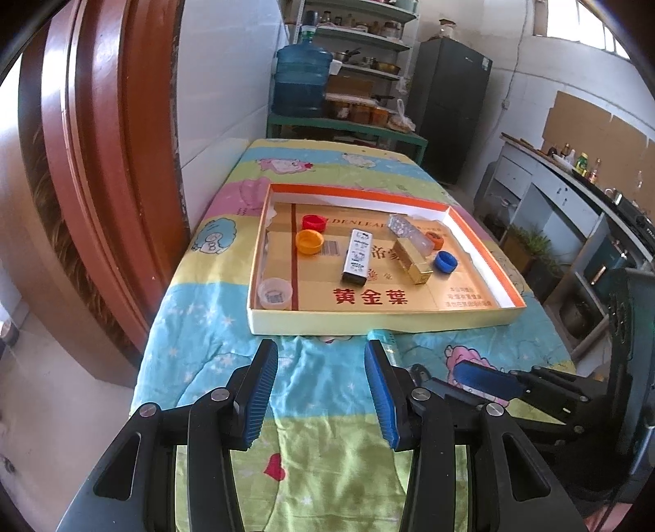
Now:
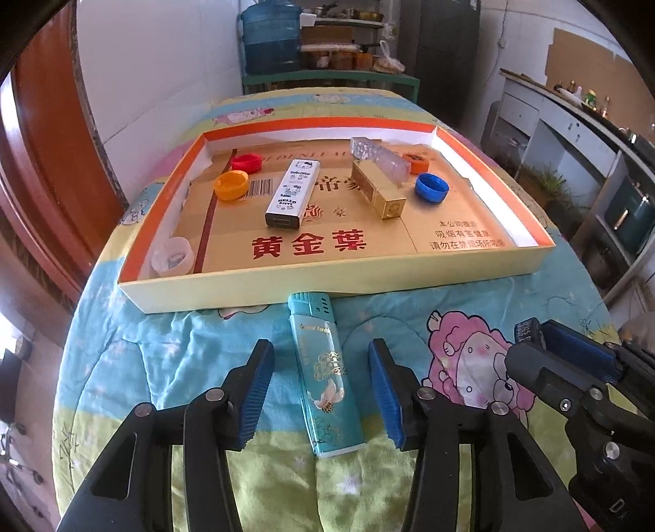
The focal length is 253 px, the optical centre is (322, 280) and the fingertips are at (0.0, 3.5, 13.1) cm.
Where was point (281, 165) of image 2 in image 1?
[339, 230]
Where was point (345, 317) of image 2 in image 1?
[400, 346]
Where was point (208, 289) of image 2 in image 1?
[316, 322]
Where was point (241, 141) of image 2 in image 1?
[299, 198]
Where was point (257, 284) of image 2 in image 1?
[348, 322]
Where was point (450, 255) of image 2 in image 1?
[459, 312]
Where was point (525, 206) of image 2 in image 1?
[507, 277]
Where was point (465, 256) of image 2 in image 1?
[468, 313]
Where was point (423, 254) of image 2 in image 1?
[442, 310]
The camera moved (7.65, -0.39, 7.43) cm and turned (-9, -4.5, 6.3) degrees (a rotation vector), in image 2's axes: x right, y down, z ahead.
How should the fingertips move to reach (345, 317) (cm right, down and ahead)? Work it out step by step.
Same point in image 1: (400, 346)
Lens distortion: too large to triangulate
Depth ≈ 13.5 cm
Right of the camera = (x − centre x) × depth / focal length = (345 − 322) × 13.5 / 253 = 1.2 cm
Down from the camera = (y − centre y) × depth / focal length = (317 − 280) × 13.5 / 253 = 2.0 cm
From the fingertips = (right, down, depth) − fingertips = (1.2, 2.0, 13.5) − (0.0, 3.5, 13.1) = (1.2, -1.5, 0.4) cm
Between the fingers? maybe
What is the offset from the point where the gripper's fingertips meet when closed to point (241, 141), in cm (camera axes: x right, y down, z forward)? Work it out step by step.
Same point in image 1: (299, 198)
Lens distortion: too large to triangulate
Depth ≈ 26.0 cm
Right of the camera ≈ -9.8 cm
Down from the camera ≈ -16.7 cm
From the fingertips = (right, down, depth) − fingertips = (-9.8, -16.7, 26.0) − (0.0, 3.5, 13.1) = (-9.8, -20.2, 12.9) cm
Between the fingers? no
